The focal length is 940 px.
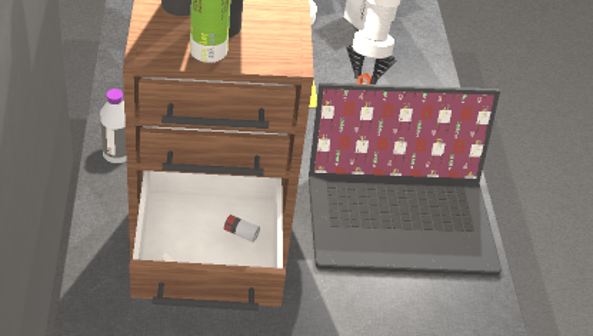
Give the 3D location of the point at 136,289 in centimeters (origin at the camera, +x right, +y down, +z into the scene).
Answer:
(-23.0, 17.6, 135.0)

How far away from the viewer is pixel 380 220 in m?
1.781

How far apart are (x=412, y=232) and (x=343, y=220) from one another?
4.94 inches

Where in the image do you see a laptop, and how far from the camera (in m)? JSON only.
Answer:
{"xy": [402, 179], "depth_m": 1.862}

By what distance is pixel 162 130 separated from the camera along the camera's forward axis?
53.88 inches

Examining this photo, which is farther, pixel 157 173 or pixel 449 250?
pixel 449 250

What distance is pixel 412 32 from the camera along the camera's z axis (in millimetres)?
2214

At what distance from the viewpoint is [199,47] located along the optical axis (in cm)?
129.2

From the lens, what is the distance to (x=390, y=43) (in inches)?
69.90

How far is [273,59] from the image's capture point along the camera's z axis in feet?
4.366

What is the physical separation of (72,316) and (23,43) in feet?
2.712

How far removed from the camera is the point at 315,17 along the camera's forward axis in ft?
7.198

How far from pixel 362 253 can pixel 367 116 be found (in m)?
0.256

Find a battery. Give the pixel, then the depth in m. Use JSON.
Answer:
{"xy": [242, 228], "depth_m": 1.446}

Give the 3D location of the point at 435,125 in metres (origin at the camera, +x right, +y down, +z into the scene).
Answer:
(0.256, -0.080, 1.799)

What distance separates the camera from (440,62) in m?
2.146

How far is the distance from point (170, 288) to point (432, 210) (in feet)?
2.099
